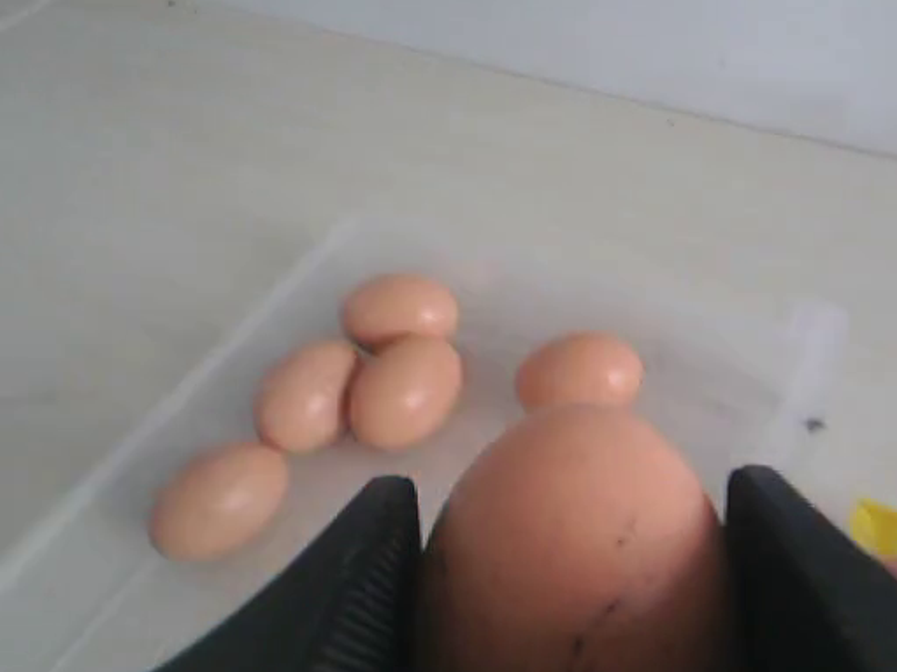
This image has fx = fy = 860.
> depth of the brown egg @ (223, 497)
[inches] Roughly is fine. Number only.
14
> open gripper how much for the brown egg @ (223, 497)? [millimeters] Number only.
39
